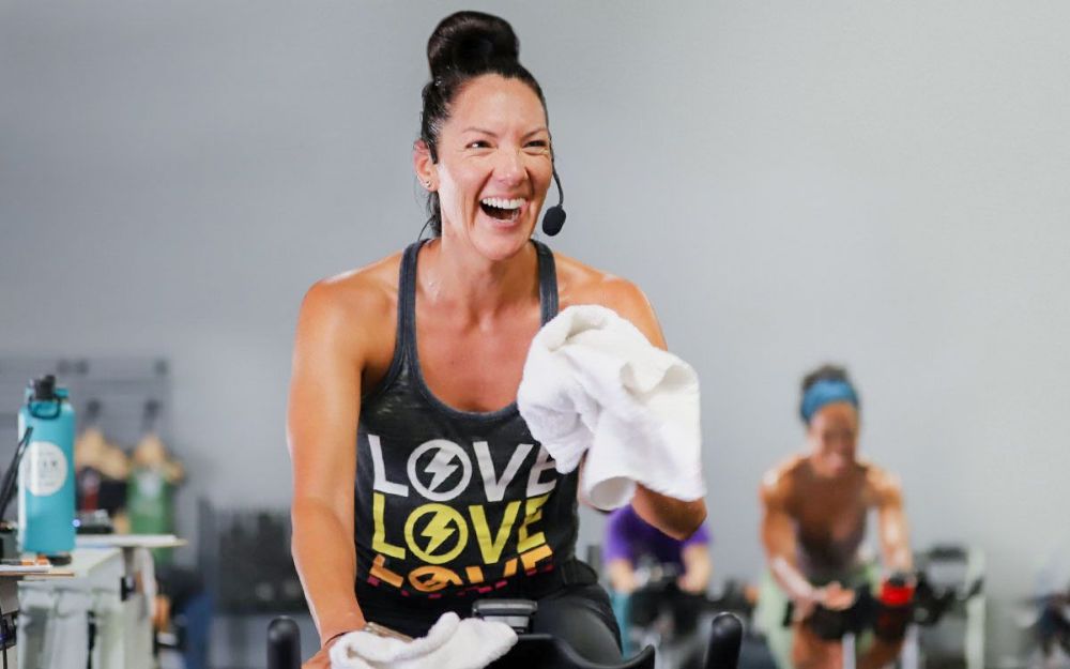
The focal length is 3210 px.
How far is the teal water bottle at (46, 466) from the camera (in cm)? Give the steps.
Edges: (48, 375), (48, 557)
Actual span ≈ 25.6 cm
Span in the image = 557 - 375 = 182 px
Depth = focal length · actual span / span in the image = 3210 · 25.6 / 182 = 451.5 cm
